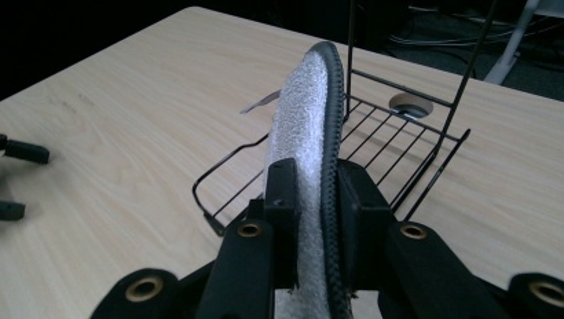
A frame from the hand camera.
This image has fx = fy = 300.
the depth at the spot at x=70, y=164? I need it in m.
The depth is 0.368m.
I'd like the distance from the camera to the spot at x=366, y=274. I need it in m.
Looks like 0.075m.
What's the distance to the spot at x=531, y=46 from the camera position? I need it in m.
1.339m, roughly.
Estimate the distance between the camera and the spot at x=15, y=147. I need it in m.
Its depth is about 0.350m.
Between the spot at x=457, y=43 and the spot at x=213, y=18, which is further from where the shot was taken?
The spot at x=457, y=43 is further.
Give me the range from the camera to the spot at x=555, y=59. I need it in m.
1.255m or so.
